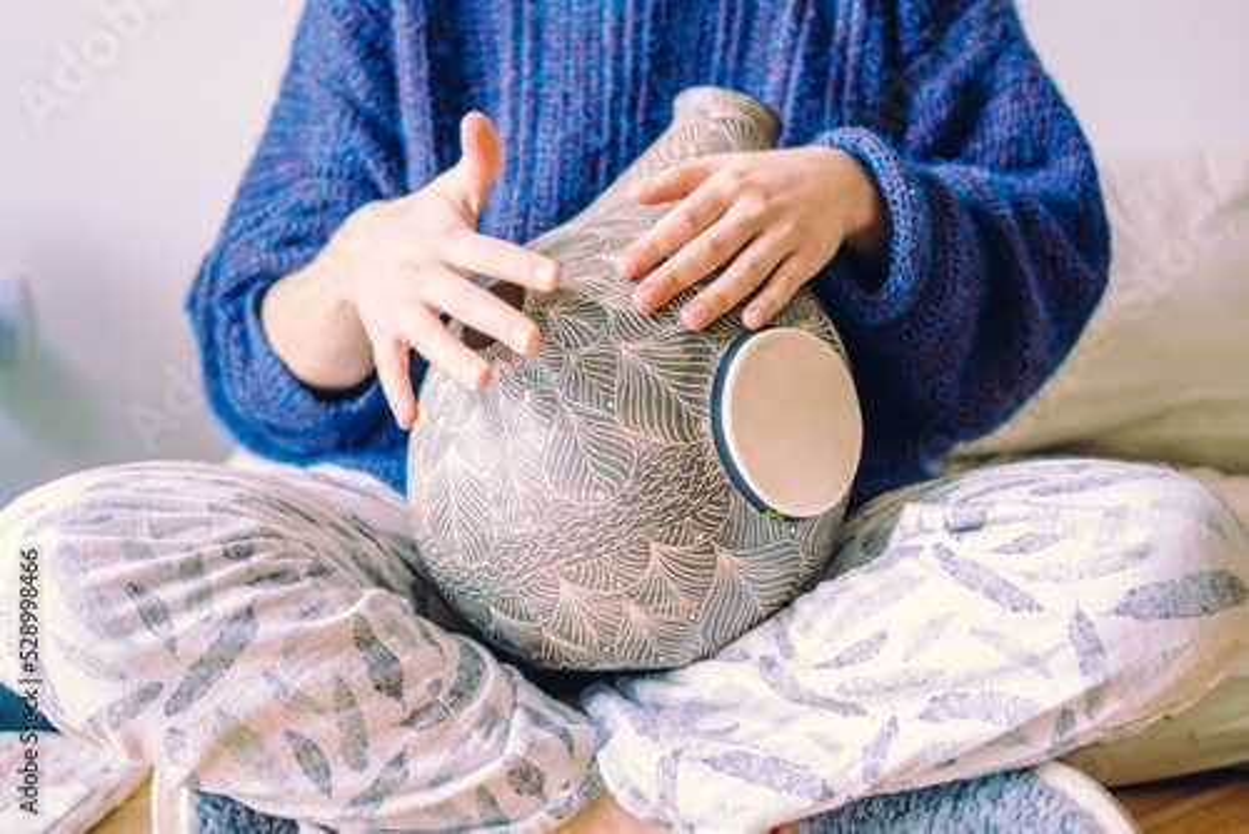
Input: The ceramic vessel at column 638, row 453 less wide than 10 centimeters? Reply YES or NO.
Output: NO.
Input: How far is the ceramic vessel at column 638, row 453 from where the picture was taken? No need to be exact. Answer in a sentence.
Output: The camera sees the ceramic vessel at column 638, row 453 at a depth of 86 centimeters.
